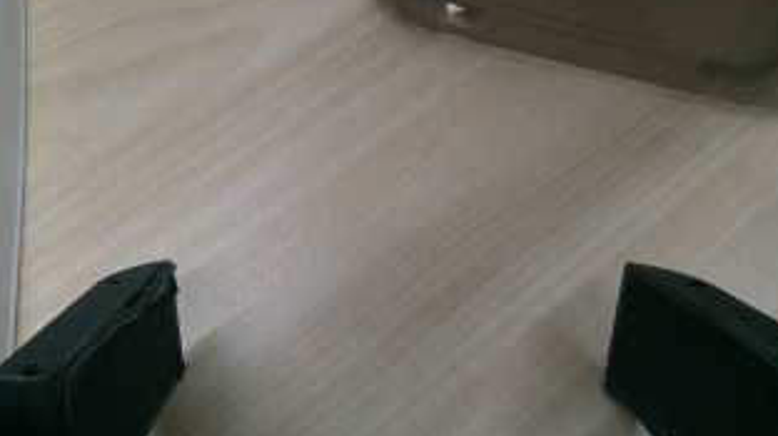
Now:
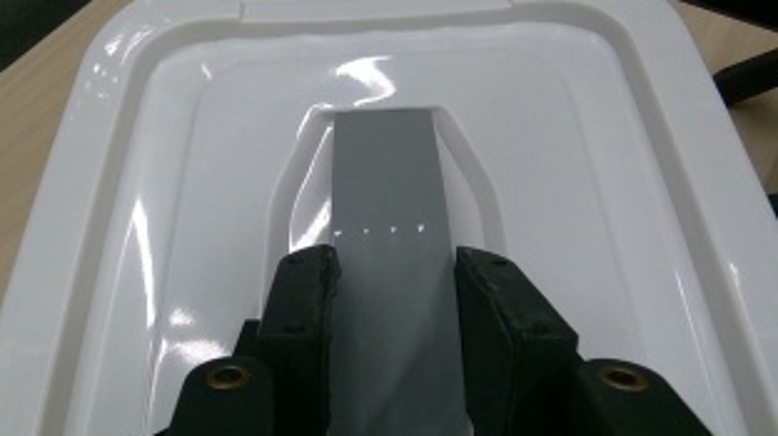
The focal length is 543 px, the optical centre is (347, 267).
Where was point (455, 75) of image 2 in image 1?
out of view
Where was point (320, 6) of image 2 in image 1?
out of view
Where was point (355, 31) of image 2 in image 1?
out of view
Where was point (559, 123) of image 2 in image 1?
out of view
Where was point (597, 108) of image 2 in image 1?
out of view
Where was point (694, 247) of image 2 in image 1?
out of view
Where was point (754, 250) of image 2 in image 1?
out of view
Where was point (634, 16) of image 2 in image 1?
out of view
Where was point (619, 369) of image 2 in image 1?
on the gripper
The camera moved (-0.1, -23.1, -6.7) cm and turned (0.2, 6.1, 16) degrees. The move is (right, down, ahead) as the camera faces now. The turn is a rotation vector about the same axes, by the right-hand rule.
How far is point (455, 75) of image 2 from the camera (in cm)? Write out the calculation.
In image 1: out of view, so can't triangulate
Depth by eye ≈ 15.8 cm
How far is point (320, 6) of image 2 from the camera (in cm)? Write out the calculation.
In image 1: out of view, so can't triangulate
Depth by eye ≈ 16.7 cm
